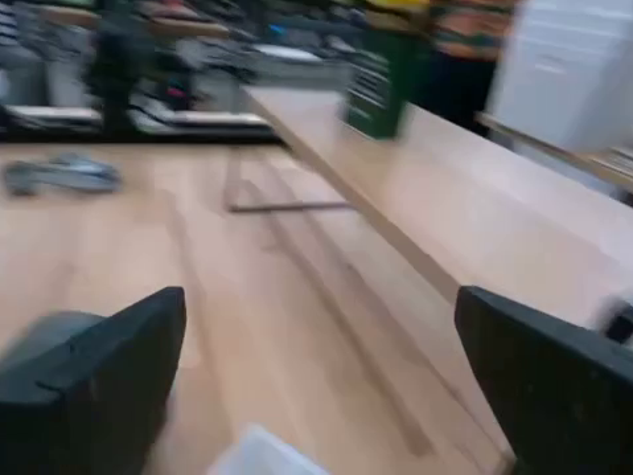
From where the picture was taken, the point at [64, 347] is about 2.7 inches away.
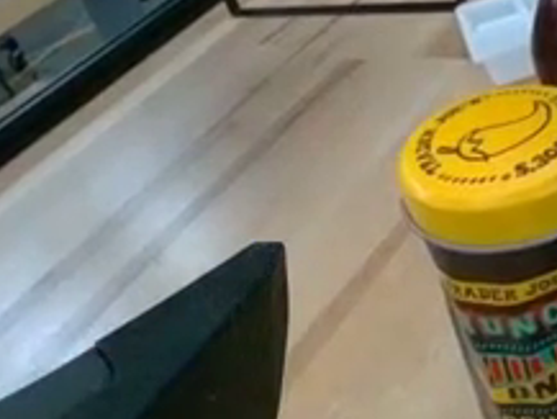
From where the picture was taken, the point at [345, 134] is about 17.3 inches away.
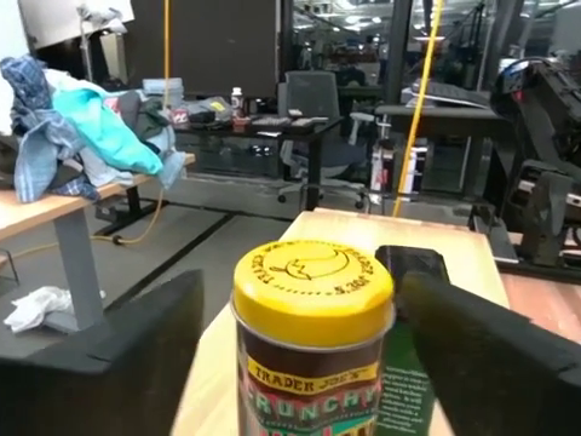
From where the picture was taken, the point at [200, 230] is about 104.0 inches away.
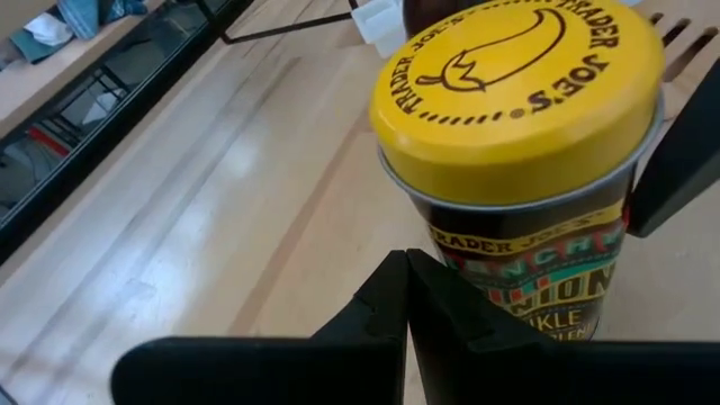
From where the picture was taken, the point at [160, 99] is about 18.0 inches away.
